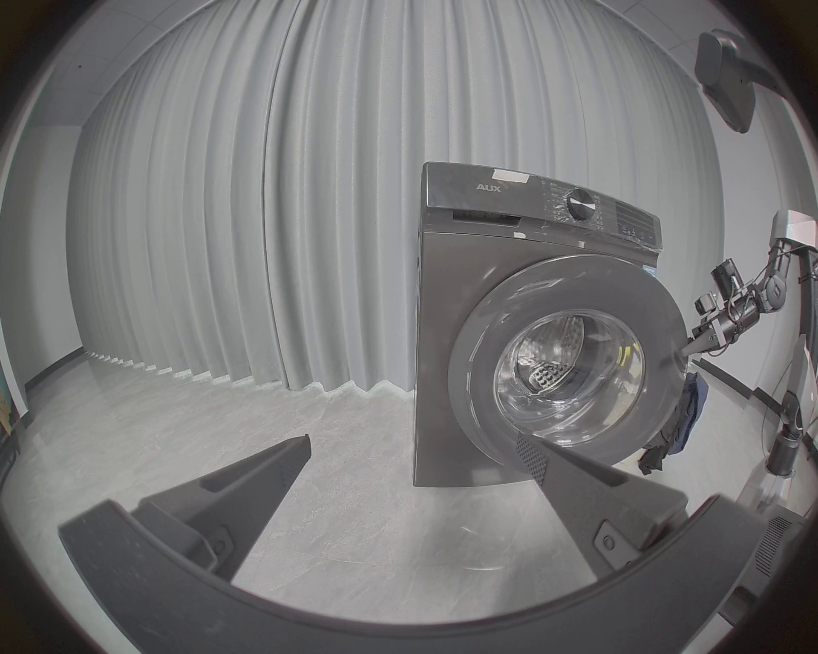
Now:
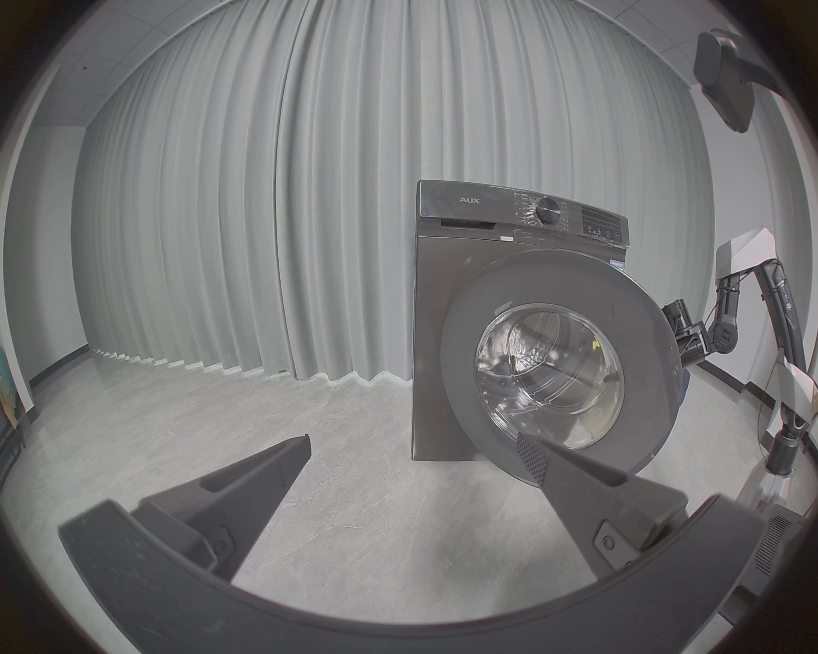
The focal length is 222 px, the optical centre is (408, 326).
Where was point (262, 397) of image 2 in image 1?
[252, 408]
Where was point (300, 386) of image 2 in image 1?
[293, 397]
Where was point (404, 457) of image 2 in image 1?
[404, 482]
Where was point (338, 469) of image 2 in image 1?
[332, 495]
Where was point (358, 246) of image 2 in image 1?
[355, 245]
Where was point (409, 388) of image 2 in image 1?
[410, 400]
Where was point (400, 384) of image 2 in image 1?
[401, 395]
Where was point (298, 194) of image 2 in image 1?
[289, 188]
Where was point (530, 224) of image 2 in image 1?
[560, 220]
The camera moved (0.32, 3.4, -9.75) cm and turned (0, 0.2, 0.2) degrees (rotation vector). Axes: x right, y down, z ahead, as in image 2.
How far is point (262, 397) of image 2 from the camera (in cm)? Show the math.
In image 1: (252, 408)
Lens distortion: too large to triangulate
Depth by eye ≈ 99.1 cm
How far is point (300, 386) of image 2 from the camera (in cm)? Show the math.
In image 1: (293, 397)
Lens distortion: too large to triangulate
Depth by eye ≈ 110.6 cm
